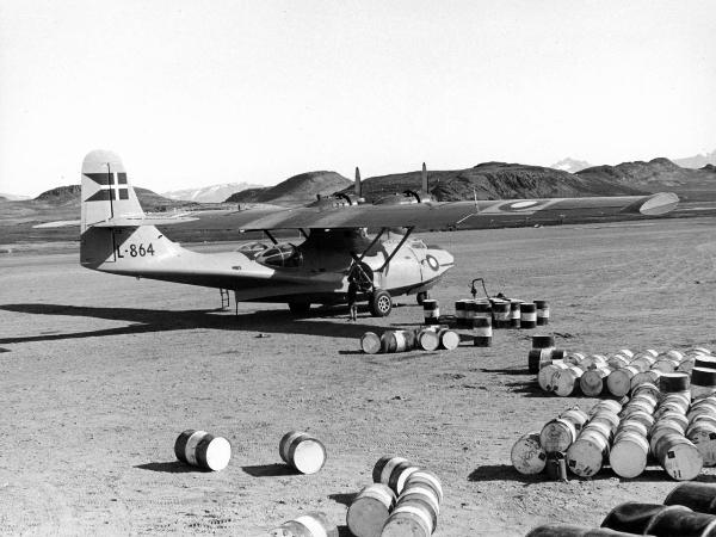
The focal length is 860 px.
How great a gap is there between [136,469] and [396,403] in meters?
4.77

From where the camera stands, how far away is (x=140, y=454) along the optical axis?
11.7 metres

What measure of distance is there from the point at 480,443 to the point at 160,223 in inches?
574

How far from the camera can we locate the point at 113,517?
30.0 feet

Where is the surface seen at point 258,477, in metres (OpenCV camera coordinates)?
(-1.21, 2.54, 10.42)

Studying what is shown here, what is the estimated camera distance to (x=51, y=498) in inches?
388

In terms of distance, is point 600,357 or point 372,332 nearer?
point 600,357

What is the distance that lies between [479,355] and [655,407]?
721cm

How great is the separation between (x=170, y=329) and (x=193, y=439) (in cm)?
1401

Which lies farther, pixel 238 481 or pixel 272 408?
pixel 272 408

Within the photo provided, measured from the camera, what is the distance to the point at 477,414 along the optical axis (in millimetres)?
13234

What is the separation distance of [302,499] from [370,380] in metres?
6.73

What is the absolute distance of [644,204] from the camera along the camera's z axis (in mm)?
20281

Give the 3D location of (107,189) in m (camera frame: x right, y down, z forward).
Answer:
(-7.32, -2.32, 25.12)

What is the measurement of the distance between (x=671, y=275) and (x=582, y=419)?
25677mm

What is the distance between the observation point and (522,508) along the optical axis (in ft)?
29.8

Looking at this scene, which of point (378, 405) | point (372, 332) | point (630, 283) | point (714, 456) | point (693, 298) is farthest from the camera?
point (630, 283)

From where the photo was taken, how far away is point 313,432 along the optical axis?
41.1 ft

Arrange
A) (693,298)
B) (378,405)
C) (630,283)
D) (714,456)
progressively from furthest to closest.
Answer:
1. (630,283)
2. (693,298)
3. (378,405)
4. (714,456)

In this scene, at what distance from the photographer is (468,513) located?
9.02 m

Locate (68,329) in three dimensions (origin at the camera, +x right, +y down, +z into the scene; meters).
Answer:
(-8.56, 1.82, 25.38)

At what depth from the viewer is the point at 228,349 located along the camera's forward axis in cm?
2062

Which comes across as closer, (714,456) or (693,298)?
(714,456)
